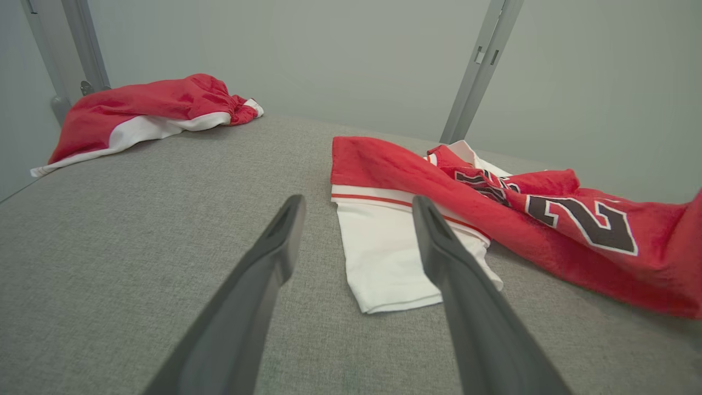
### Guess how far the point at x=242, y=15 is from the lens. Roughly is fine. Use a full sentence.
The depth at the point at x=242, y=15 is 0.58 m.

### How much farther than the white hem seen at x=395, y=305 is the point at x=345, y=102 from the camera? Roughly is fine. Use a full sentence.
Seen from the camera, the point at x=345, y=102 lies further off than the white hem seen at x=395, y=305 by about 0.49 m.

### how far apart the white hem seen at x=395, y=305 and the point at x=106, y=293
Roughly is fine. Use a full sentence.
The real-world distance between the white hem seen at x=395, y=305 and the point at x=106, y=293 is approximately 0.19 m.

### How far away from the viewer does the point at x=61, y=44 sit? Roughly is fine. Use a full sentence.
From the lens, the point at x=61, y=44 is about 0.55 m away.

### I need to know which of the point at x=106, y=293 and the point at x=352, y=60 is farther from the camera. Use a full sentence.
Of the two, the point at x=106, y=293 and the point at x=352, y=60, the farther is the point at x=352, y=60.

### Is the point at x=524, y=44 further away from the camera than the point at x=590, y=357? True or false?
True.

